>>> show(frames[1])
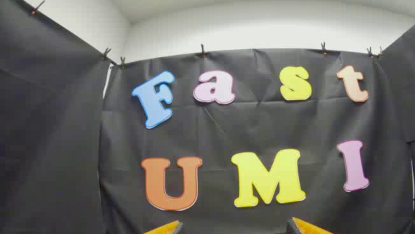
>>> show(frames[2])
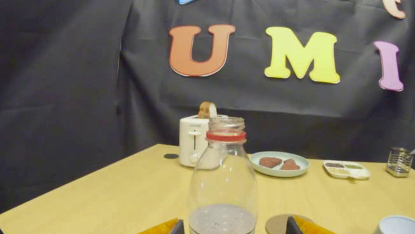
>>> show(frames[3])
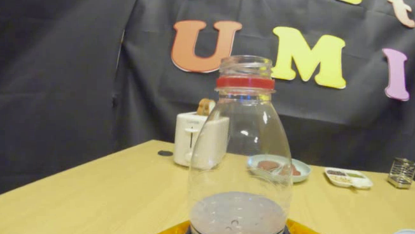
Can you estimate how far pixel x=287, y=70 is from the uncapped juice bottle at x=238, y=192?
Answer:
about 828 mm
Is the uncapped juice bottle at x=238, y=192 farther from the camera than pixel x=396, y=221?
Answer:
no
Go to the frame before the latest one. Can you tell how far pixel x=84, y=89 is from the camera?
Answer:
about 803 mm
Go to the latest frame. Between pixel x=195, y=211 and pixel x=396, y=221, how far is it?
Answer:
about 521 mm
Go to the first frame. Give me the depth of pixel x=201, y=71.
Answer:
about 1222 mm
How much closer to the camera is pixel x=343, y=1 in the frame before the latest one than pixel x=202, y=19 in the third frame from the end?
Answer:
1155 mm
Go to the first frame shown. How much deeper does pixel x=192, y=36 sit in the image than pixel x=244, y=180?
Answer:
about 906 mm
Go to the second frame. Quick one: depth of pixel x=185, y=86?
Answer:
about 930 mm
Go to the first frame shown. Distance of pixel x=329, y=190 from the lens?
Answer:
about 798 mm
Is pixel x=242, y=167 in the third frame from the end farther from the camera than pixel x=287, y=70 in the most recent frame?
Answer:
yes
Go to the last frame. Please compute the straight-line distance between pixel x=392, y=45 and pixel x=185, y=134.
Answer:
about 1104 mm
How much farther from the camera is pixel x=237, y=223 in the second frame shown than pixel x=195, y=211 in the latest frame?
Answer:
38 mm
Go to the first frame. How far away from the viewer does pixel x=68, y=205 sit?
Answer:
about 719 mm
